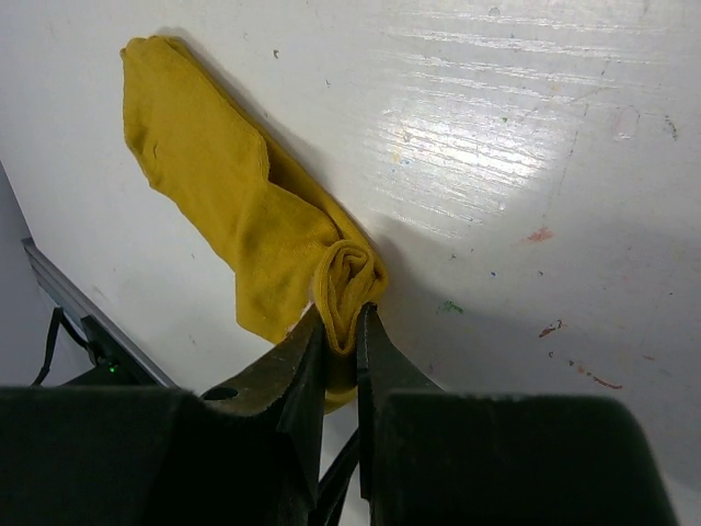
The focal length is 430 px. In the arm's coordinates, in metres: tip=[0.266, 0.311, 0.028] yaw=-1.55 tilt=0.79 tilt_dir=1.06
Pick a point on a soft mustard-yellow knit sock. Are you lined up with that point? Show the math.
Soft mustard-yellow knit sock: at (288, 241)
Where the gripper would land, going straight down: (374, 294)
Error right in the image ≈ -0.032 m
Error up in the image ≈ 0.017 m
Image right, in the arm's axes = (cos(yaw), sin(yaw)) = (cos(-1.55), sin(-1.55)) = (0.021, -1.000)
Image up, in the arm's axes = (-sin(yaw), cos(yaw)) = (1.000, 0.021)
Move = error right × image right + error up × image up = -0.032 × (0.021, -1.000) + 0.017 × (1.000, 0.021) = (0.016, 0.032) m
New position = tip + move = (0.266, 0.311) + (0.016, 0.032) = (0.282, 0.343) m
Length of the move = √(0.016² + 0.032²) = 0.036 m
Lined up (within 0.02 m)? 0.036 ≥ 0.02, so no
